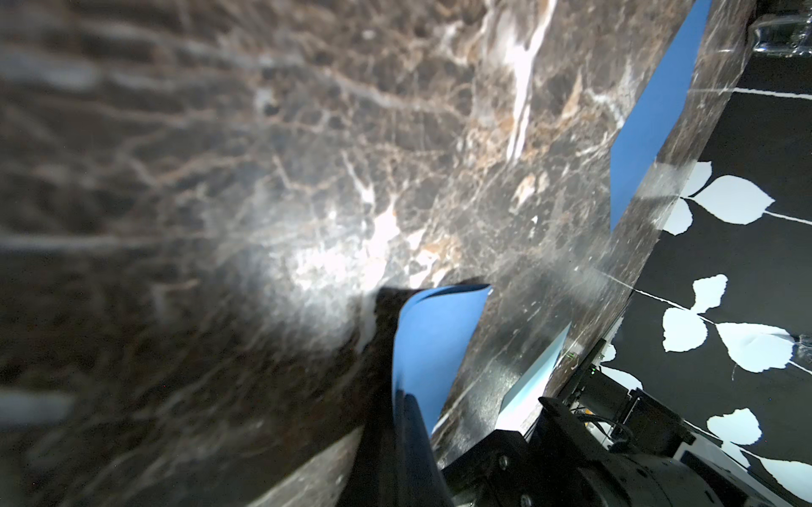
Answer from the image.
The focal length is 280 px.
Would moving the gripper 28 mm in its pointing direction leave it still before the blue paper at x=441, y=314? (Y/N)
N.
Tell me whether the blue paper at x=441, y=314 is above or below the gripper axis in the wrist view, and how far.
24 mm up.
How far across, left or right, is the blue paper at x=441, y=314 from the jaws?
15 mm to the right.
